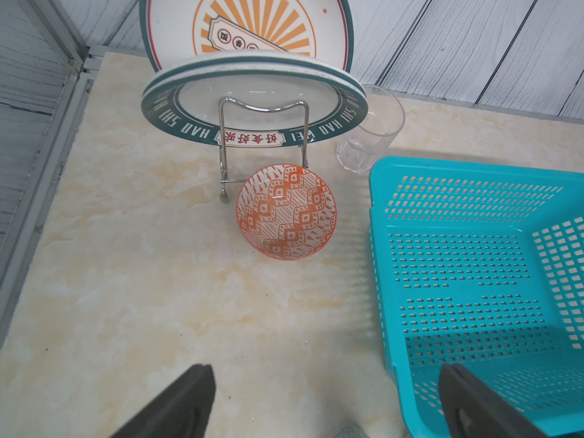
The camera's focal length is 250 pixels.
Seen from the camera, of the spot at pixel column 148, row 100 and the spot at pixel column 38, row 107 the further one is the spot at pixel column 38, row 107.
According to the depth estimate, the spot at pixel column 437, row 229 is 356 millimetres from the camera.
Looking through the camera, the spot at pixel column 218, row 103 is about 242 millimetres away.
